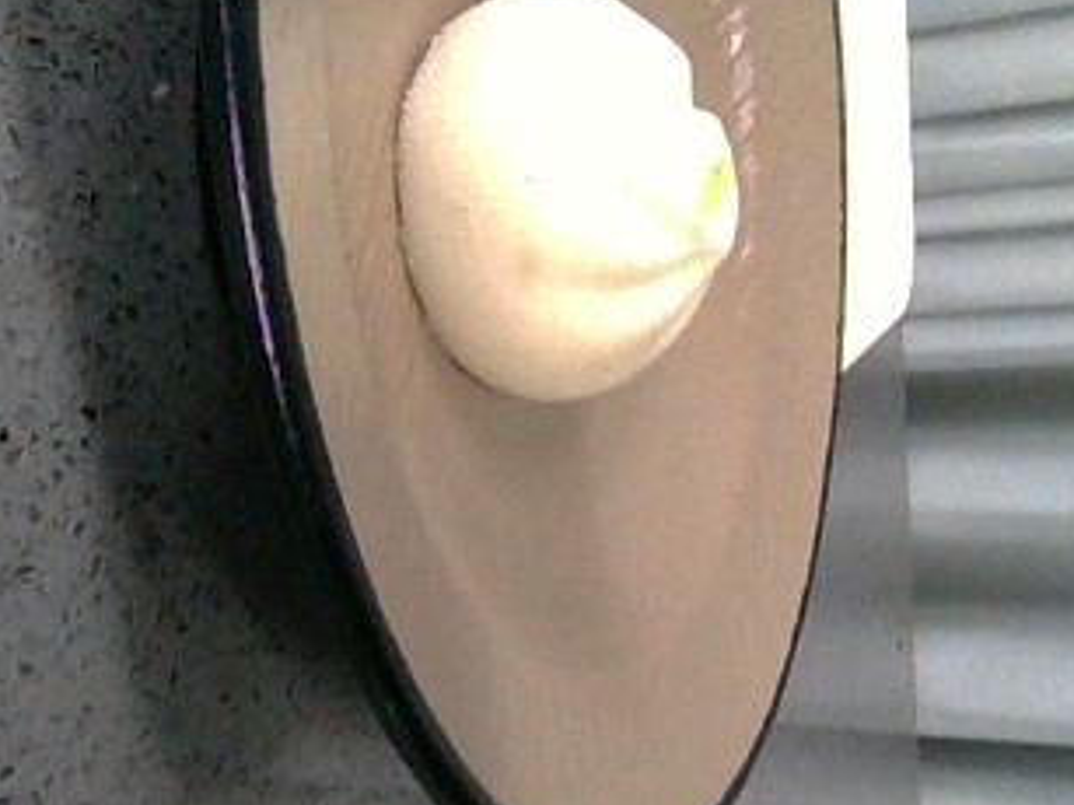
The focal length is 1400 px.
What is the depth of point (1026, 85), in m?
0.591
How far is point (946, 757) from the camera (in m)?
0.721
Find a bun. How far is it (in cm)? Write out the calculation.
Position in the image: (557, 183)
Edges: (469, 367), (643, 20)
Size in pixels = √((643 - 469)² + (367 - 20)²) = 388 px
Physical size ≈ 5.2 cm
Distance = focal length × physical size / size in pixels = 1400 × 5.2 / 388 = 18.8 cm
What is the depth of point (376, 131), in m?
0.179
